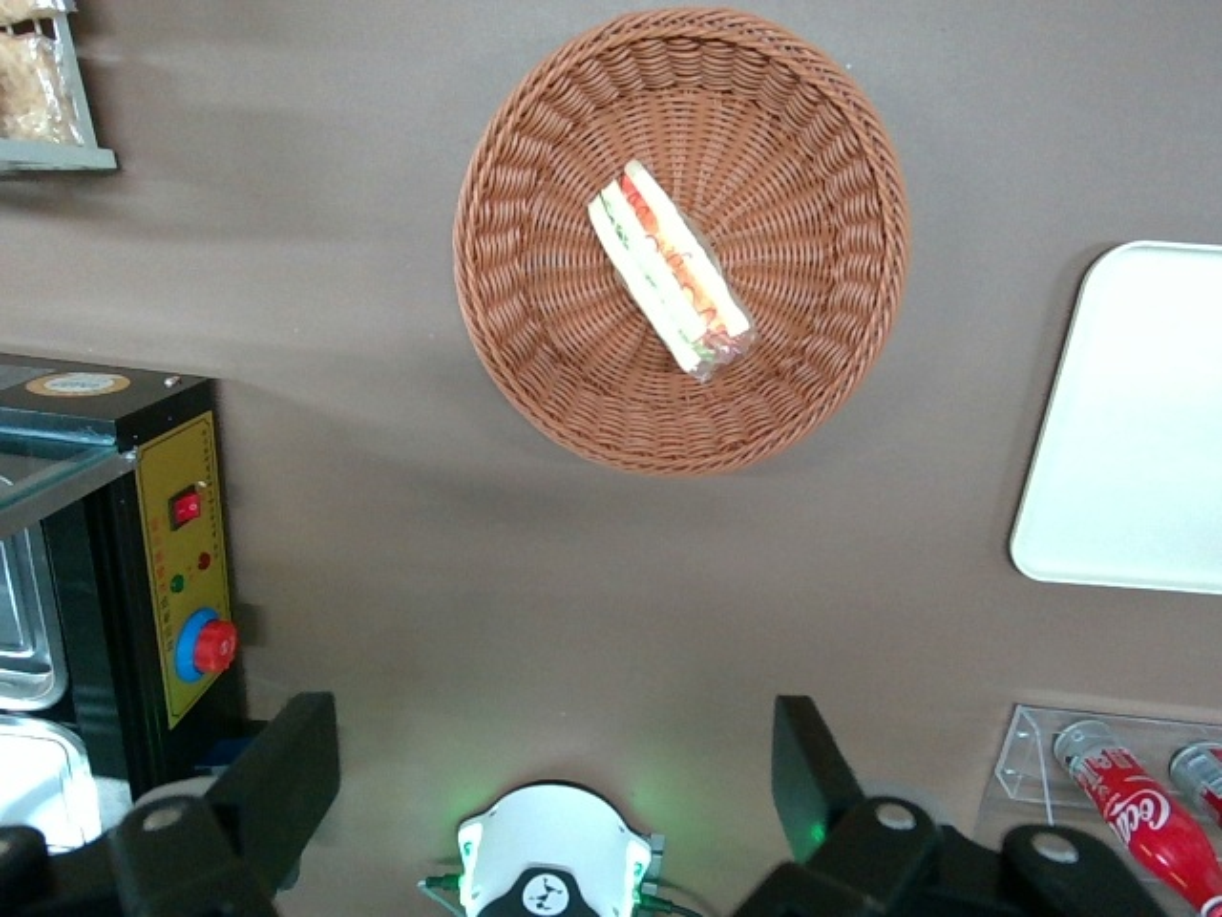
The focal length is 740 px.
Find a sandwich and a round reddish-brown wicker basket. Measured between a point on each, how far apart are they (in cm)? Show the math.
Sandwich: at (665, 266), depth: about 44.6 cm
Round reddish-brown wicker basket: at (516, 363), depth: about 51.9 cm
Gap across the image: about 11.1 cm
Depth gap = 51.9 - 44.6 = 7.3 cm
Distance = sqrt(gap across the image^2 + depth gap^2) = sqrt(11.1^2 + 7.3^2) = 13.3 cm
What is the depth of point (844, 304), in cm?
51.1
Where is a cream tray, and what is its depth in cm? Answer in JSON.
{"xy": [1146, 419], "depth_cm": 55.4}
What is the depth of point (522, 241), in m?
0.520
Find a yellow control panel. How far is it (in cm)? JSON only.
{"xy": [182, 575], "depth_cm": 54.9}
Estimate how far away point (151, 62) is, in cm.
49.8
